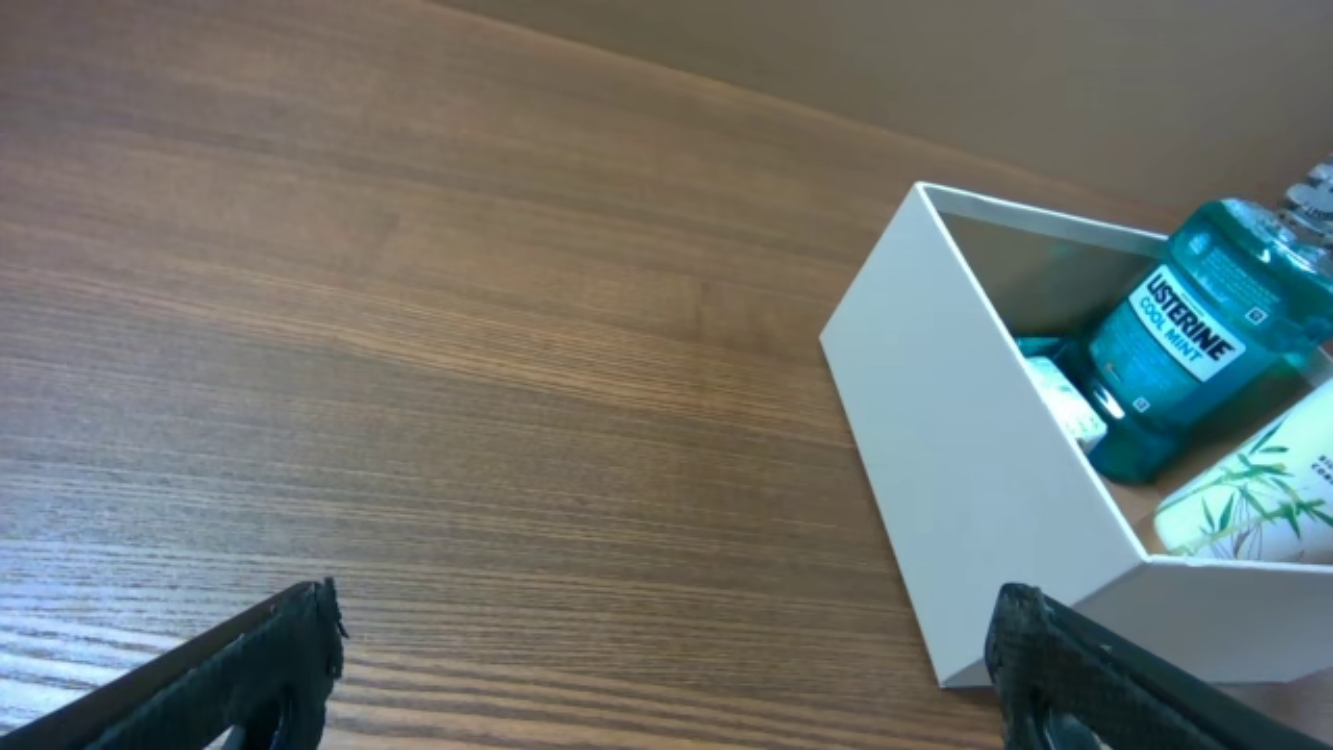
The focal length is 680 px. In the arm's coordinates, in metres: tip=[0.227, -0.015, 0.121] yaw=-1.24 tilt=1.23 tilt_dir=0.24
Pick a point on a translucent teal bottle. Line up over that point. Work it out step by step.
Translucent teal bottle: at (1223, 315)
Spot straight below the gripper: below the picture
Error right in the picture ~ 0.266 m
Error up in the picture ~ 0.187 m
Picture right, in the arm's axes = (cos(yaw), sin(yaw)) = (cos(-1.24), sin(-1.24)) = (0.325, -0.946)
Picture up, in the arm's axes = (-sin(yaw), cos(yaw)) = (0.946, 0.325)
Move = error right * picture right + error up * picture up = 0.266 * (0.325, -0.946) + 0.187 * (0.946, 0.325) = (0.263, -0.191) m
Target = tip + move = (0.227, -0.015) + (0.263, -0.191) = (0.490, -0.206) m
Length of the move = sqrt(0.263**2 + (-0.191)**2) = 0.325 m
Lined up already (within 0.02 m)? 0.325 >= 0.02, so no
